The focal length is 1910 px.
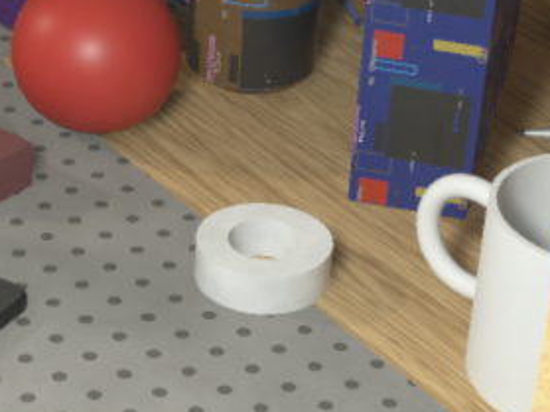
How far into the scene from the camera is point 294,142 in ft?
3.083

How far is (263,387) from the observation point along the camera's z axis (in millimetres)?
769

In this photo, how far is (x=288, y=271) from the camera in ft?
2.649

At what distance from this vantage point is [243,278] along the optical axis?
2.639ft
